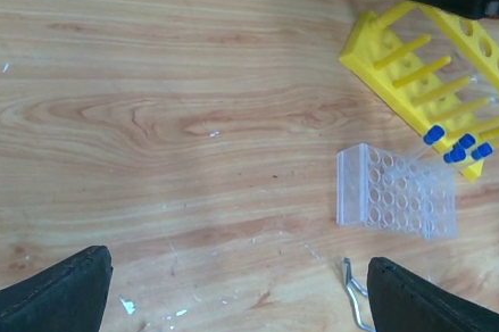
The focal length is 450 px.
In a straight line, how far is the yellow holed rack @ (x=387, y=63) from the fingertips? 404 mm
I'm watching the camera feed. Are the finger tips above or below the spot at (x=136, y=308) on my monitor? above
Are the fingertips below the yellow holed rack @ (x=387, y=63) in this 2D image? yes
